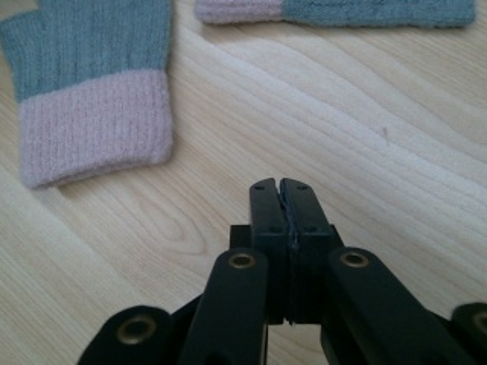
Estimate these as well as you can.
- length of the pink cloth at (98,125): 0.08 m
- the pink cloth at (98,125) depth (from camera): 0.17 m
